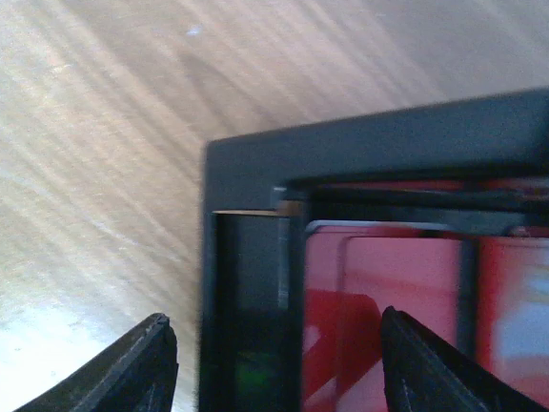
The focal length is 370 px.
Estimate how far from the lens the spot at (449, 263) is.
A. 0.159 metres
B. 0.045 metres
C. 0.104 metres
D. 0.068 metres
C. 0.104 metres

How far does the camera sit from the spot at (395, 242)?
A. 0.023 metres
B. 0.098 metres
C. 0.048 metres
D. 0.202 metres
B. 0.098 metres

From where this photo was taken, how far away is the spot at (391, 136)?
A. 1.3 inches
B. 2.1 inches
B. 2.1 inches

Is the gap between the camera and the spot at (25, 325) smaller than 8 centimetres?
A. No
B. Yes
A. No

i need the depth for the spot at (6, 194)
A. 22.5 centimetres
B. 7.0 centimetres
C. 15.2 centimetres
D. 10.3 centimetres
D. 10.3 centimetres

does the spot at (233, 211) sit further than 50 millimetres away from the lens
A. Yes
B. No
A. Yes

